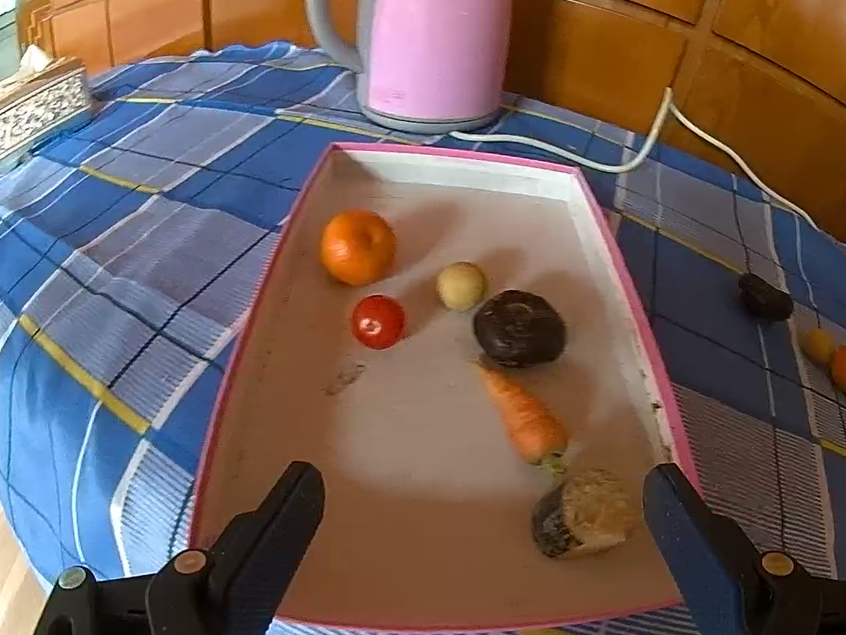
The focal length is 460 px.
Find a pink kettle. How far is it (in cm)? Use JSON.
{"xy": [433, 4], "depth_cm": 30.8}
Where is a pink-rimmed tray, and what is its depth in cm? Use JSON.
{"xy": [421, 541], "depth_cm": 16.2}
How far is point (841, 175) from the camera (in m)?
0.429
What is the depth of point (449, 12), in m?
0.315
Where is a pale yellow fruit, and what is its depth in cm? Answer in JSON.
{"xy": [458, 285], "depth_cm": 23.2}
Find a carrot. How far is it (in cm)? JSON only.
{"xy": [537, 433], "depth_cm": 18.1}
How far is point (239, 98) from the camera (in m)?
0.425
